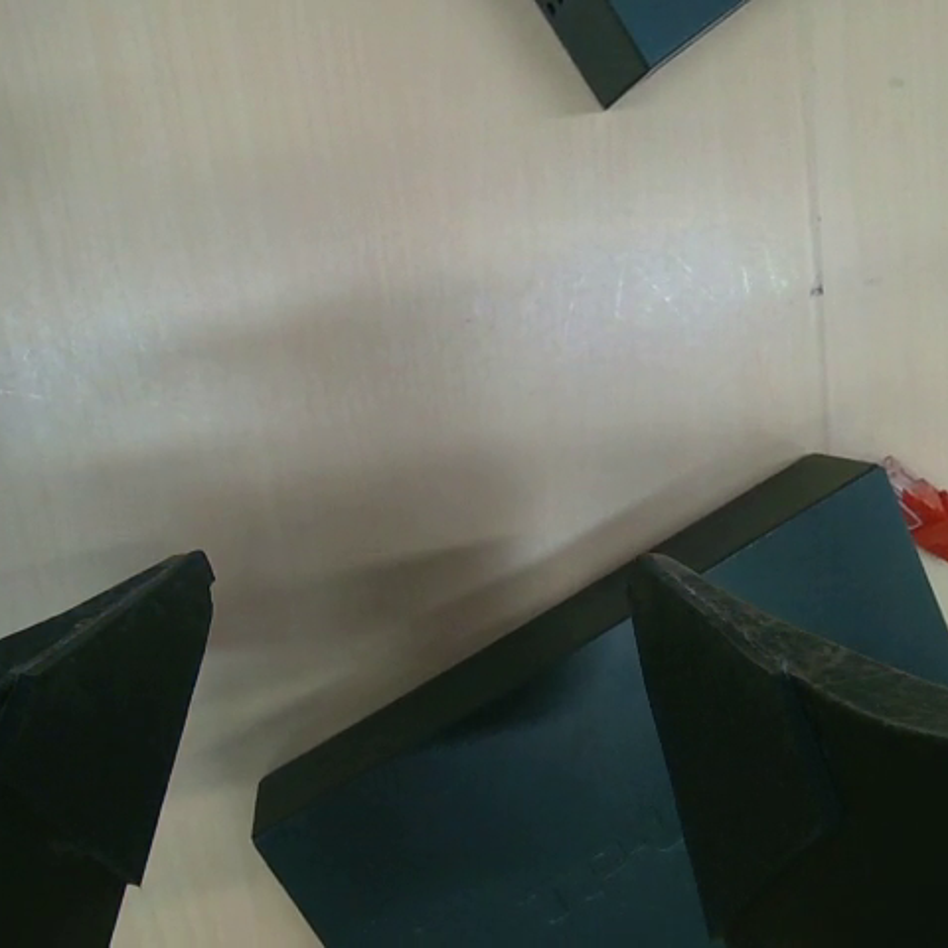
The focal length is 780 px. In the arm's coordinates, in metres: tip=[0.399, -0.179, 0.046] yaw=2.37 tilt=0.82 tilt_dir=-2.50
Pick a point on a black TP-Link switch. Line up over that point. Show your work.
Black TP-Link switch: pixel (617, 40)
Where the gripper would land: (402, 545)
Error right in the image ≈ 0.042 m
Error up in the image ≈ 0.103 m
Image right, in the arm's axes = (cos(yaw), sin(yaw)) = (cos(2.37), sin(2.37)) = (-0.717, 0.697)
Image up, in the arm's axes = (-sin(yaw), cos(yaw)) = (-0.697, -0.717)
Move = error right · image right + error up · image up = 0.042 · (-0.717, 0.697) + 0.103 · (-0.697, -0.717) = (-0.102, -0.045) m
Goal = tip + move = (0.399, -0.179) + (-0.102, -0.045) = (0.297, -0.224) m
Length of the move = √((-0.102)² + (-0.045)²) = 0.111 m
Lined up before the move (within 0.02 m)? 0.111 ≥ 0.02, so no
